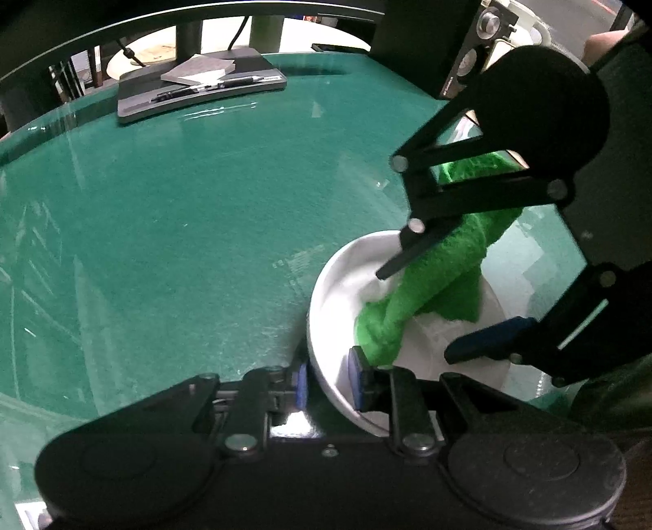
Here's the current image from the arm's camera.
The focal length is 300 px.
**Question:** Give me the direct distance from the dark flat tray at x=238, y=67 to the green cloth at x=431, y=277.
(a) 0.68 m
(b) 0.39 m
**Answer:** (b)

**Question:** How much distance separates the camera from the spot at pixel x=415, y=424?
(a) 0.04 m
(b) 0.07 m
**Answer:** (b)

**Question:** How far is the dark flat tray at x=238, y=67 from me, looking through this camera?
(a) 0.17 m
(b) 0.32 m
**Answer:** (b)

